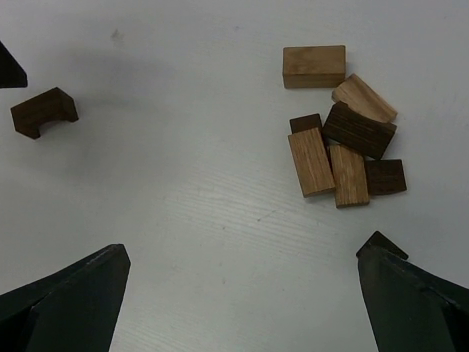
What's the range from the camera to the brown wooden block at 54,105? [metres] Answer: Approx. 0.413 m.
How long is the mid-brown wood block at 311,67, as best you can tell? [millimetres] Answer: Approx. 58 mm.
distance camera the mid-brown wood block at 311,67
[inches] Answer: Approx. 14.7 in.
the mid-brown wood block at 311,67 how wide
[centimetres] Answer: Approx. 3.8 cm.
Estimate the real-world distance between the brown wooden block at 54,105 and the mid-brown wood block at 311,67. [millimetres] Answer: Approx. 268 mm.
